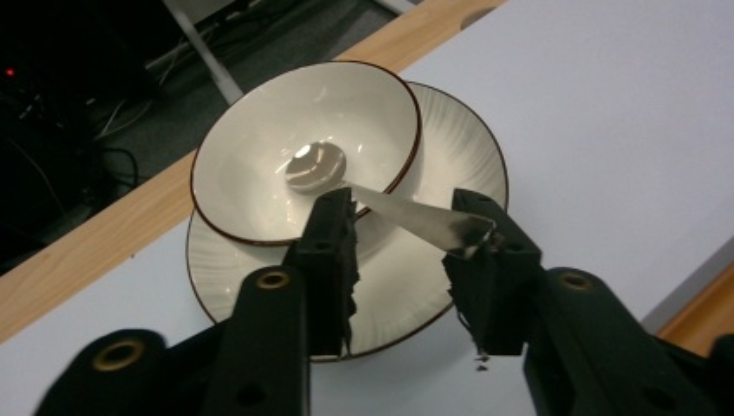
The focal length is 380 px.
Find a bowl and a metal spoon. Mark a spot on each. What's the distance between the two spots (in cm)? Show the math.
Bowl: at (343, 103), depth: about 20.9 cm
Metal spoon: at (319, 162), depth: about 21.5 cm
Difference across the image: about 3.5 cm
Depth difference = 21.5 - 20.9 = 0.6 cm
Straight-line distance = sqrt(difference across the image^2 + depth difference^2) = sqrt(3.5^2 + 0.6^2) = 3.6 cm
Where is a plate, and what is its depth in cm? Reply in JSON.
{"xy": [400, 290], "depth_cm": 18.8}
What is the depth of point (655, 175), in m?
0.196
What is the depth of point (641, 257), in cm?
17.6
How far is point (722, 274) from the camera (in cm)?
15.2
